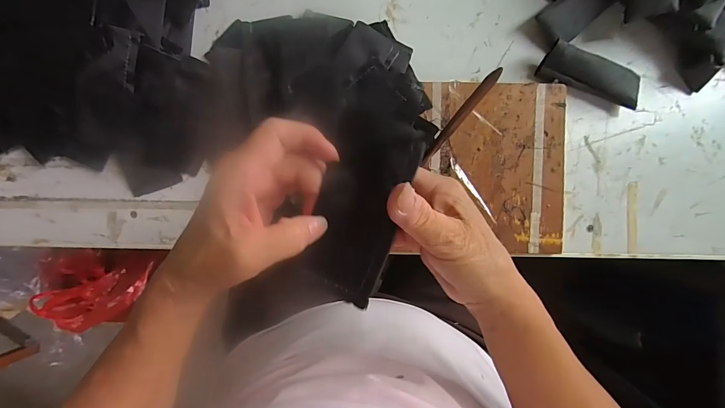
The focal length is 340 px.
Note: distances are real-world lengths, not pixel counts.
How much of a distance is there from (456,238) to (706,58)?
1.176 ft

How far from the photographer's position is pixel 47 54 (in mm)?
335

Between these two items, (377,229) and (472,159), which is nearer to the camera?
(377,229)

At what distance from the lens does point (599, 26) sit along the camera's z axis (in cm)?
37.0

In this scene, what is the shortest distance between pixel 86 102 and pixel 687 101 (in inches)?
24.56

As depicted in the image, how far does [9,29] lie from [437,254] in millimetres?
440

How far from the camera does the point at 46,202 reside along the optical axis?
0.380 m

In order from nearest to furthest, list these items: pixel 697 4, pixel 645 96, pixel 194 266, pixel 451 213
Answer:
pixel 194 266, pixel 451 213, pixel 697 4, pixel 645 96

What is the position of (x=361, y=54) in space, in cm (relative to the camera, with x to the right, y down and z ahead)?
(-0.1, -15.0, 34.6)

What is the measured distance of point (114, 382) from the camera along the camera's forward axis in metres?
0.214

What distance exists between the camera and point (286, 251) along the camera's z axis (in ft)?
0.631

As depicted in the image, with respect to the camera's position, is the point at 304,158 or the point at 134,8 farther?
the point at 134,8

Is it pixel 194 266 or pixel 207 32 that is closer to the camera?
pixel 194 266

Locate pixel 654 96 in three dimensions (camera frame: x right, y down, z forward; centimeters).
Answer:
(31.6, -11.6, 37.3)

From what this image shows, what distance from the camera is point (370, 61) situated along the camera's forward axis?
345 mm

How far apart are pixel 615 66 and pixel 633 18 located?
0.047 m

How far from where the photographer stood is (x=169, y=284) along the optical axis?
206 mm

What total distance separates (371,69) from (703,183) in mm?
377

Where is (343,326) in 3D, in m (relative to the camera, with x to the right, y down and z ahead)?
(-0.018, 0.117, 0.330)

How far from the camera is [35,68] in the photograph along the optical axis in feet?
1.114

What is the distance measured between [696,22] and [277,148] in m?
0.424

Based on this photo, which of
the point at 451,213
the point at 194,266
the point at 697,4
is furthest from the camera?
the point at 697,4

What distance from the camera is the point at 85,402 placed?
0.696ft
